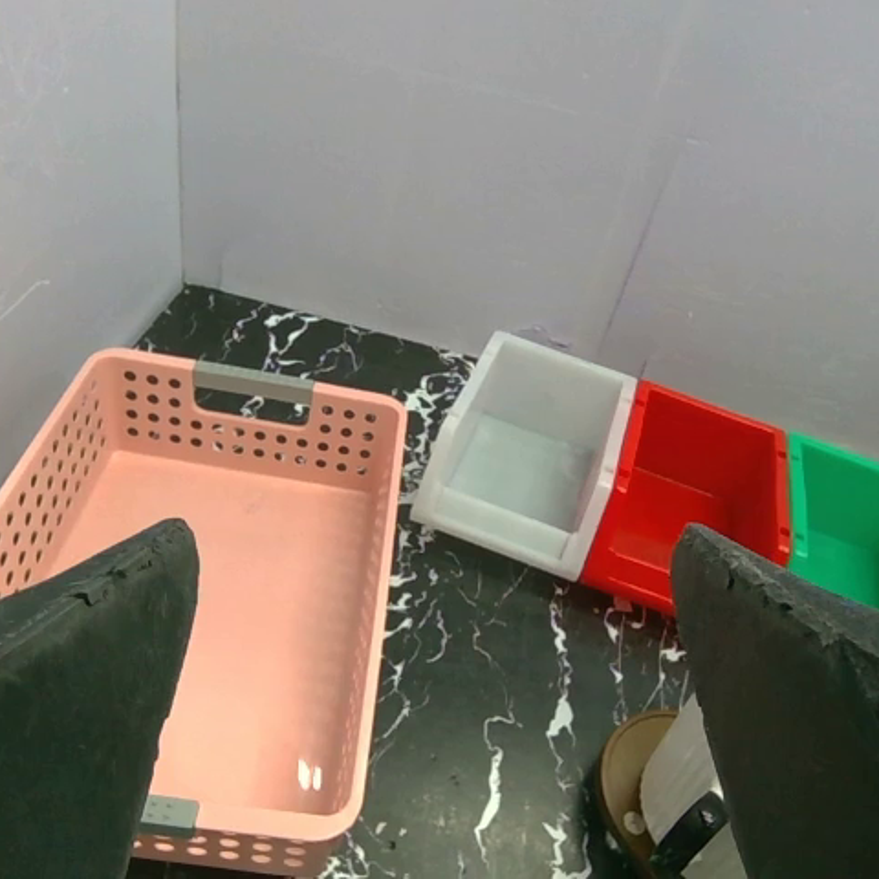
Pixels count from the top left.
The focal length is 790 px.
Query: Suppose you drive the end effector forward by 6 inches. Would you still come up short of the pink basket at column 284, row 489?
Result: yes
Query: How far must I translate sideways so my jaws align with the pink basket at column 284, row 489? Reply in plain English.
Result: My estimate is 4.4 inches to the left.
